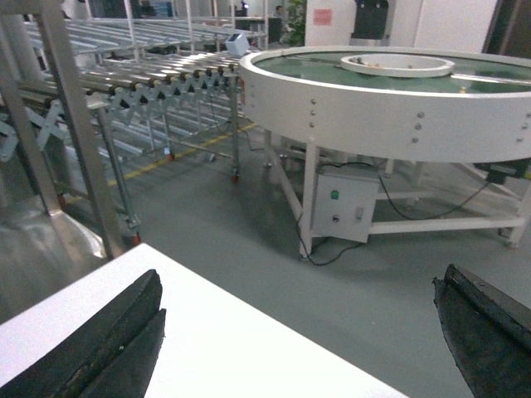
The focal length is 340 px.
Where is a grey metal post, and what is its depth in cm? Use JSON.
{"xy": [52, 28], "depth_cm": 60.9}
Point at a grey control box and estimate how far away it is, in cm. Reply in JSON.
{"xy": [347, 188], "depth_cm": 145.7}
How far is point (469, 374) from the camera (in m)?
0.09
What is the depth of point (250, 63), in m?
1.73
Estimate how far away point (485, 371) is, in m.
0.08
